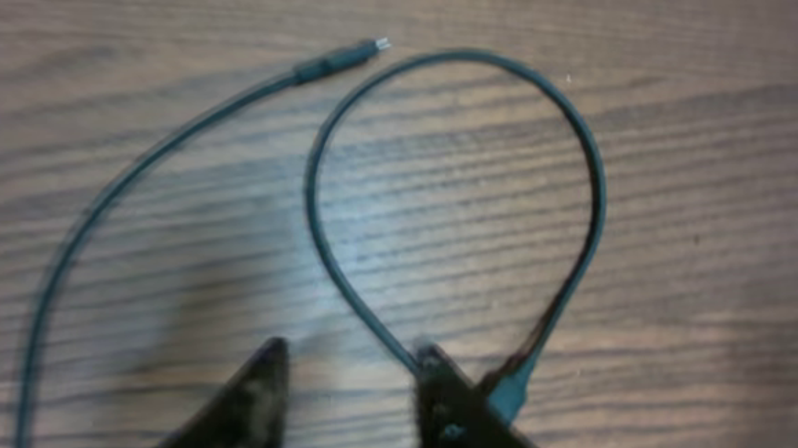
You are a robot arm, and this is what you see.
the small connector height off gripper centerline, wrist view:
up: 4.5 cm
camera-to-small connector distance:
18.6 cm
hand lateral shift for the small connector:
left: 0.4 cm
